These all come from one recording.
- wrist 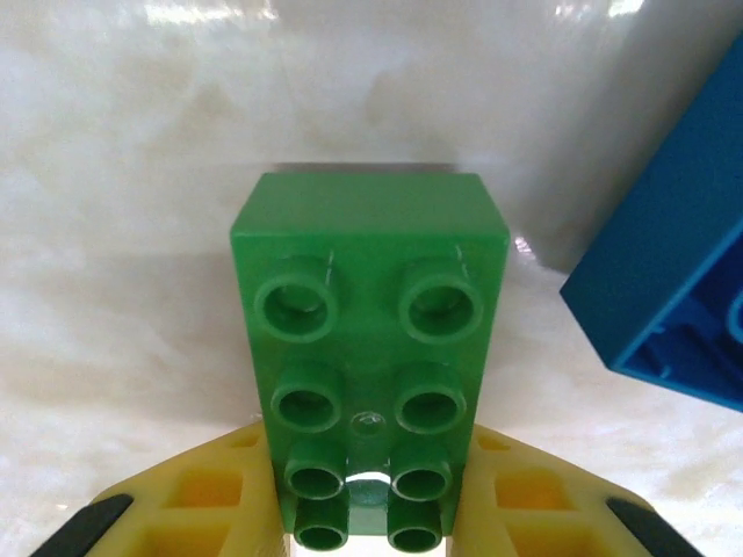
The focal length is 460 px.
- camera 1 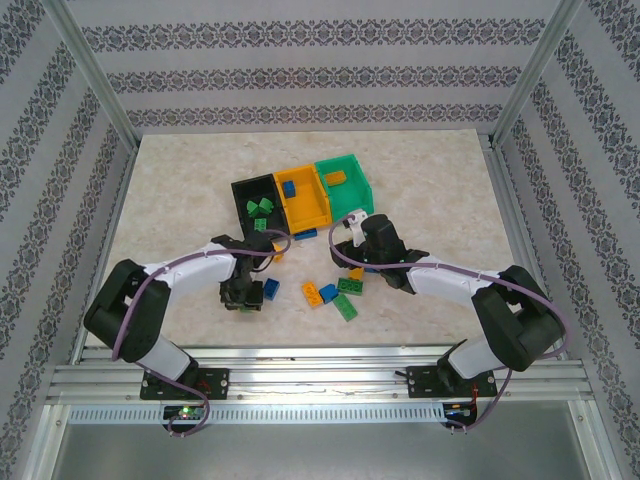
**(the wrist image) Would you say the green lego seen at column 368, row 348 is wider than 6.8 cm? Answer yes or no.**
No.

